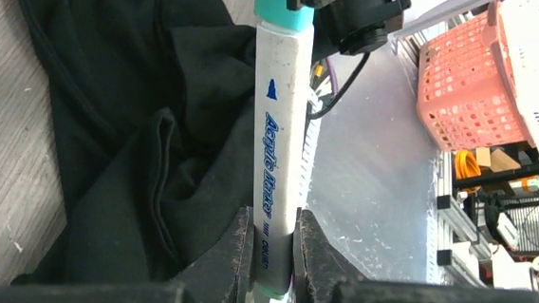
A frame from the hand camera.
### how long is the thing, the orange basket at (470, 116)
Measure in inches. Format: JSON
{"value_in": 9.9}

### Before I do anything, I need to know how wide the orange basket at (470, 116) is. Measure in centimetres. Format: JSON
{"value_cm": 17.0}

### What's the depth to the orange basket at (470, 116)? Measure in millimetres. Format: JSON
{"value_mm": 747}

